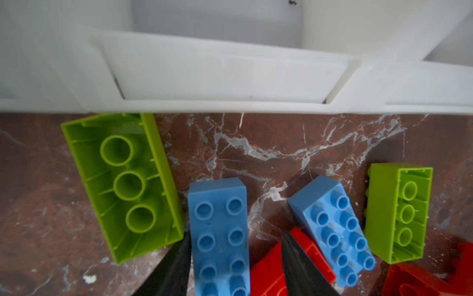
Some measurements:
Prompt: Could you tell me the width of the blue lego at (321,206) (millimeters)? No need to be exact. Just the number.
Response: 30

